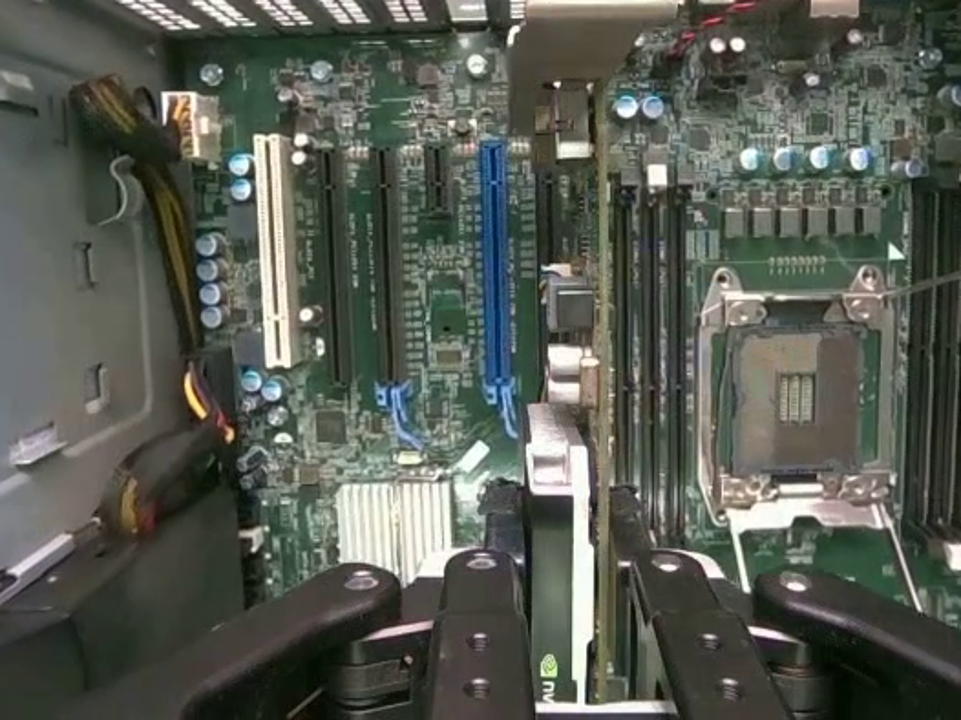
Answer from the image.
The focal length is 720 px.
> If the camera had to face away from the motherboard seen at (808, 167), which way would it rotate, left or right?
Left.
> Measured horizontally, which side edge of the photo is a shorter distance from the motherboard seen at (808, 167): right or left?
Right.
